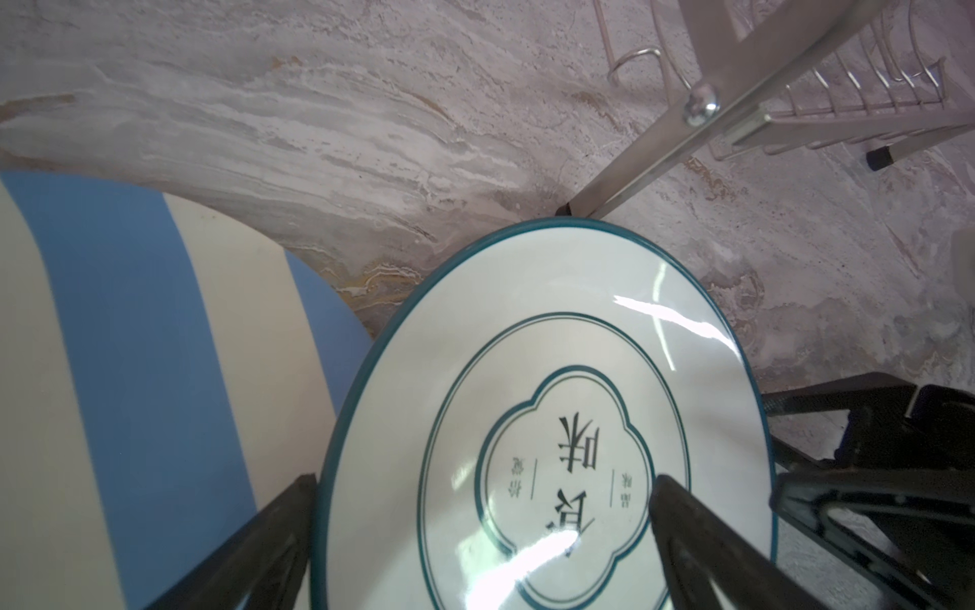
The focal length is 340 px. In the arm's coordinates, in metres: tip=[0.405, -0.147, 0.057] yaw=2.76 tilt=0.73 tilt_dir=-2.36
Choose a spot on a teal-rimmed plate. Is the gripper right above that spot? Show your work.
Teal-rimmed plate: pixel (527, 395)
Spot straight below the gripper: (452, 468)
Error right in the picture: about 0.031 m
Error up in the picture: about 0.022 m
Picture right, in the arm's axes = (cos(yaw), sin(yaw)) = (cos(2.76), sin(2.76)) = (-0.928, 0.372)
Picture up, in the arm's axes = (-sin(yaw), cos(yaw)) = (-0.372, -0.928)
Move = error right * picture right + error up * picture up = 0.031 * (-0.928, 0.372) + 0.022 * (-0.372, -0.928) = (-0.037, -0.009) m
New position = tip + move = (0.405, -0.147) + (-0.037, -0.009) = (0.368, -0.156) m
Distance to move = sqrt((-0.037)^2 + (-0.009)^2) = 0.038 m
Lined up (within 0.02 m)? 0.038 >= 0.02, so no
